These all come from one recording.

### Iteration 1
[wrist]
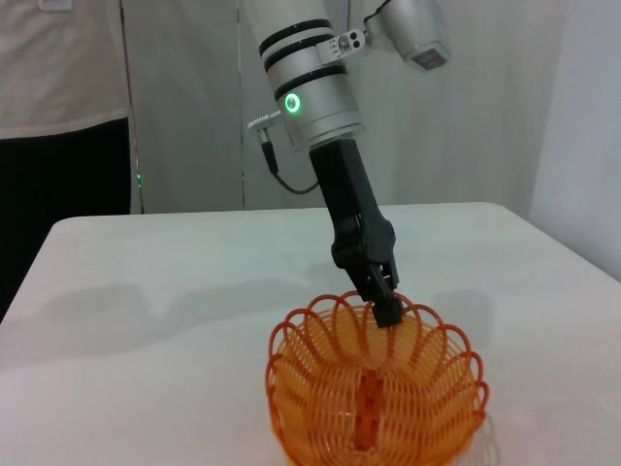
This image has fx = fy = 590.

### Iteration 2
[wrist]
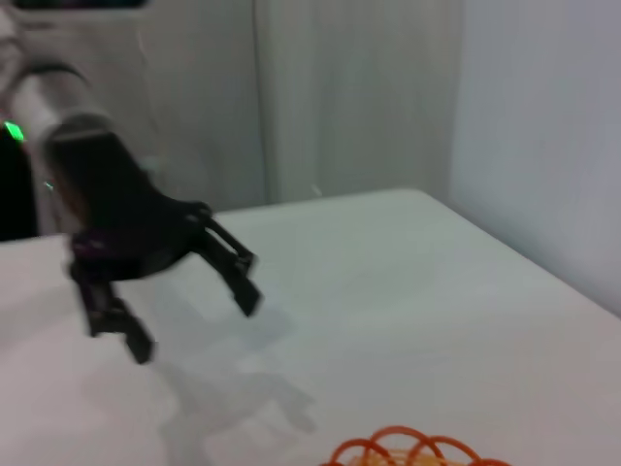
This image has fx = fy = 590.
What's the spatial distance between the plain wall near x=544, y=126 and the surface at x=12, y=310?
0.568 m.

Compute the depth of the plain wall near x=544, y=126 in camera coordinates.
0.638 m.

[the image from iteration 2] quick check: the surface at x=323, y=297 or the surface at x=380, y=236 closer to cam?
The surface at x=323, y=297.

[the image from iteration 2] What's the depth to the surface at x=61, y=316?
0.544 m.

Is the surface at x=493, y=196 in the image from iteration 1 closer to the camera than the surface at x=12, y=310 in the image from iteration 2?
No.

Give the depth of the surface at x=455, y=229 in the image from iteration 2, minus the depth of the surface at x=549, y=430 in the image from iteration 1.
0.303 m.

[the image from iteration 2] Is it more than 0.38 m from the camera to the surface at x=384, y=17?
Yes.

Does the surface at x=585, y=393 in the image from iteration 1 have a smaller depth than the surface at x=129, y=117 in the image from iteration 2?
Yes.

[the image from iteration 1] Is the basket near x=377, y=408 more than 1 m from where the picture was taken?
No.

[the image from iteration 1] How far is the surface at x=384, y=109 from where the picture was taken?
1.435 m.

